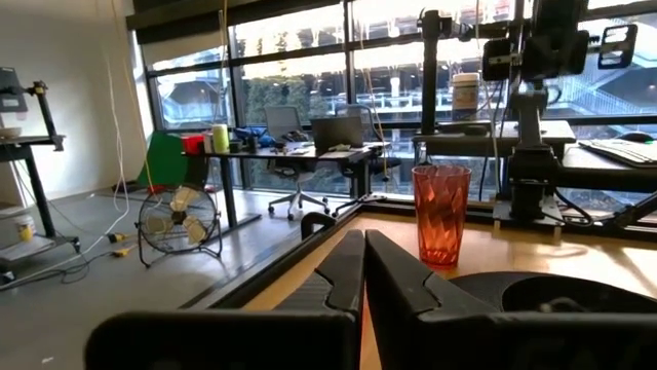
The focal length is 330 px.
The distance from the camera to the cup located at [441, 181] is 52.2 centimetres.
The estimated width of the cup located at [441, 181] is 7.4 centimetres.
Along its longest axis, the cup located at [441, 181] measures 17.0 centimetres.
